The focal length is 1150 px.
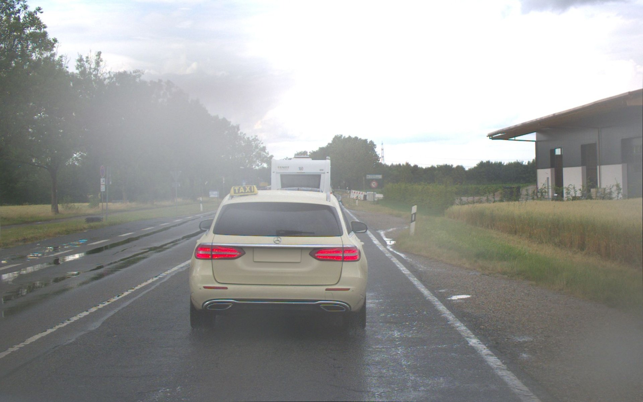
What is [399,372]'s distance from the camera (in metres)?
9.86

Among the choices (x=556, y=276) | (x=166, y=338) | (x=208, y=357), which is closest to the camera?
(x=208, y=357)

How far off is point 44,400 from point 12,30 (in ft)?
164

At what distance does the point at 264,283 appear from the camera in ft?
35.7

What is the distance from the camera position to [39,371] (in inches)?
370

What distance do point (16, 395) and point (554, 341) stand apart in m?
6.05

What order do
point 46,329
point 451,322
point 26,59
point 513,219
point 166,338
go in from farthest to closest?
point 26,59 > point 513,219 > point 451,322 > point 46,329 > point 166,338

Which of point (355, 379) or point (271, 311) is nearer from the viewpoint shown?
point (355, 379)

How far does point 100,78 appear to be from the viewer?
78556 mm

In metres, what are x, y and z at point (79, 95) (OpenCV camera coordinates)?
(-13.63, -5.70, 65.12)

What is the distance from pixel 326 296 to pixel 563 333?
340cm

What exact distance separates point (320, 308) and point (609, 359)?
2.80 metres

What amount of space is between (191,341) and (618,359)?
408 centimetres

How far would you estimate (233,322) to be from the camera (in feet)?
35.5

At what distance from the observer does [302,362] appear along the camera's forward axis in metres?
10.7

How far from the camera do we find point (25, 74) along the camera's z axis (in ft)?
162

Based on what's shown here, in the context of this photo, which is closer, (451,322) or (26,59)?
(451,322)

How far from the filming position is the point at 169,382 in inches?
351

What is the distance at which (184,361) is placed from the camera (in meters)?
10.4

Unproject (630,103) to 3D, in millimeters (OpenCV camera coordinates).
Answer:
(20704, -6157, 76312)

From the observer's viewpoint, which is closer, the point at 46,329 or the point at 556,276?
the point at 46,329

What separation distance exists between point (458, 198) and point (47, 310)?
5296 centimetres

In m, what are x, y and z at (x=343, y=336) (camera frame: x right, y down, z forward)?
(0.23, 1.32, 10.95)
